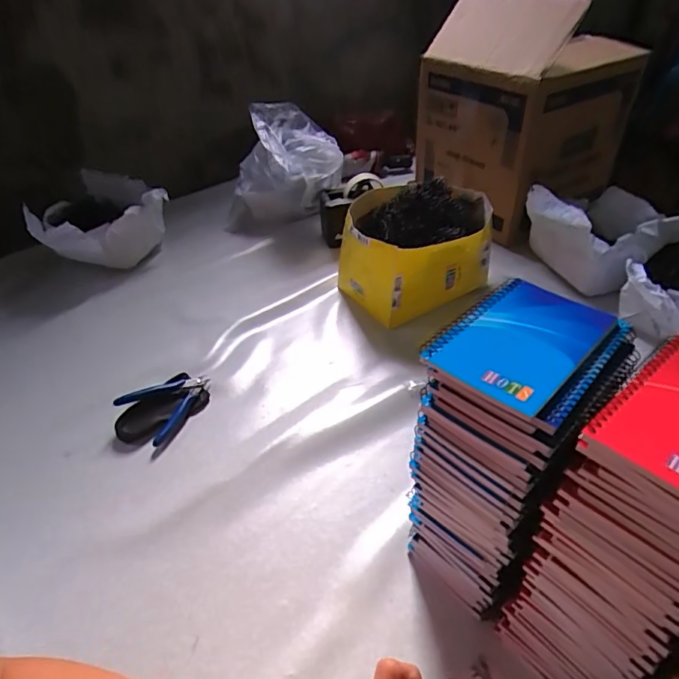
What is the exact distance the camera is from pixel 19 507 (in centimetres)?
55.7

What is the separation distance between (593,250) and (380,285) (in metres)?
0.334

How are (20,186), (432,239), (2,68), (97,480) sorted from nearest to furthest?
(97,480) < (432,239) < (2,68) < (20,186)

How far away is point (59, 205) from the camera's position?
901 millimetres

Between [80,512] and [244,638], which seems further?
[80,512]

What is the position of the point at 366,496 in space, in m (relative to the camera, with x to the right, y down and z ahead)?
(0.030, 0.174, 0.551)

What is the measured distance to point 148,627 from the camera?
18.04 inches

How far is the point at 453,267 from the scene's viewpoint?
75.9 cm

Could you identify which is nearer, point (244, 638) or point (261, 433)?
point (244, 638)

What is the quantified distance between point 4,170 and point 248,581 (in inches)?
37.70

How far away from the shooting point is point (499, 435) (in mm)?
320

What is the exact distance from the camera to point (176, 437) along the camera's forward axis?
24.54 inches

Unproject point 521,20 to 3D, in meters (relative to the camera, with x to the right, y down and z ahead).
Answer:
(0.281, -0.491, 0.763)

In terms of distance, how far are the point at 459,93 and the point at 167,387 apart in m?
0.682

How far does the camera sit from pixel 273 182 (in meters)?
0.962

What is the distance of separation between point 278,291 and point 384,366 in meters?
0.260

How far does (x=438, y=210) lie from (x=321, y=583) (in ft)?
1.769

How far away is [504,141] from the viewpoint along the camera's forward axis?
0.837 metres

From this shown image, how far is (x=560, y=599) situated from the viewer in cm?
35.7

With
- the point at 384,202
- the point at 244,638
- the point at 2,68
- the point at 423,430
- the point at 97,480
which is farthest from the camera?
the point at 2,68

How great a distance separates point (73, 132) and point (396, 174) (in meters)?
0.722

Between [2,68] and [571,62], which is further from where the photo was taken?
[2,68]

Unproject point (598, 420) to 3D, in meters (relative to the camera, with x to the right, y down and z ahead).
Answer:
(0.149, 0.047, 0.285)
